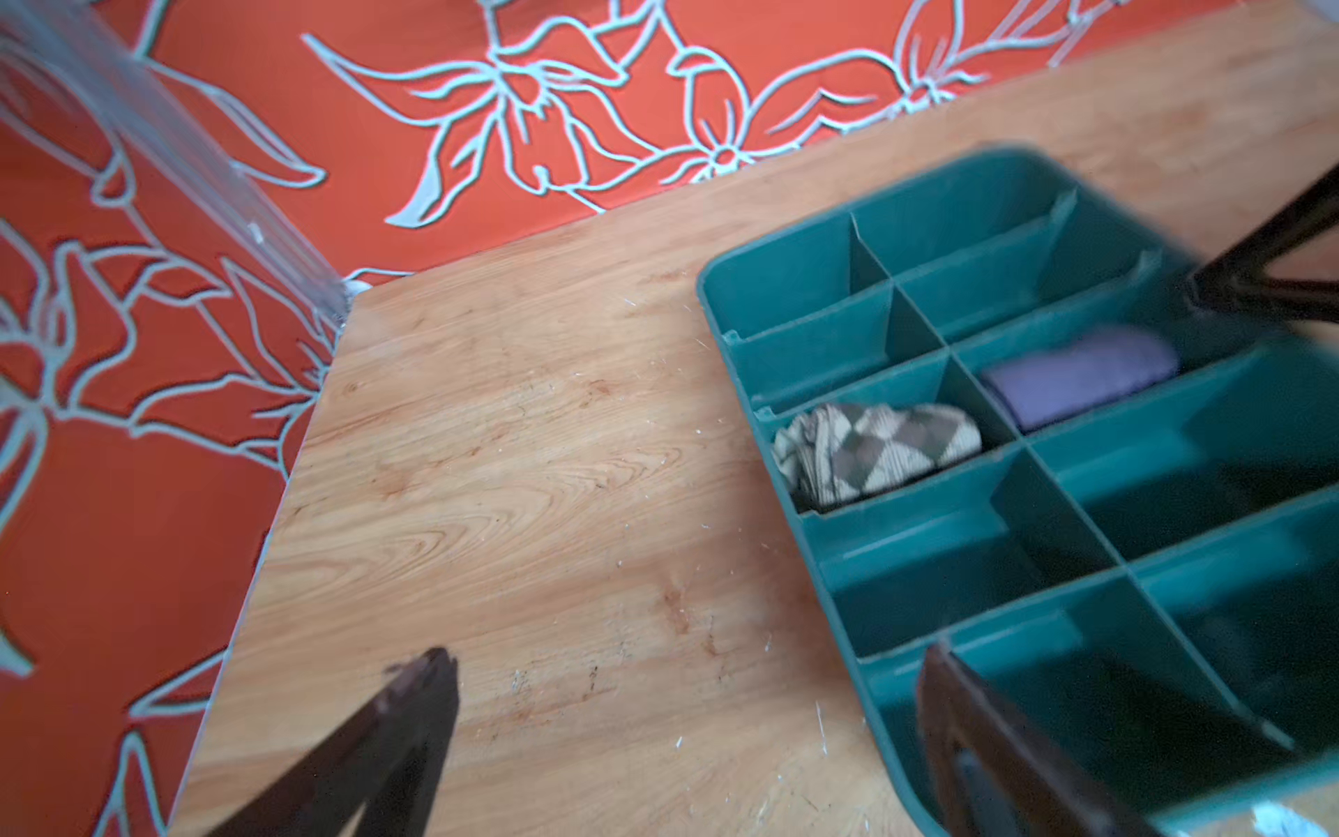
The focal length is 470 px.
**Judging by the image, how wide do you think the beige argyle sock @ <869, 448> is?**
My estimate is 4.6 centimetres.

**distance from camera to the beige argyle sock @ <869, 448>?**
Estimated at 24.8 centimetres.

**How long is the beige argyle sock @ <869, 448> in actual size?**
My estimate is 10.3 centimetres.

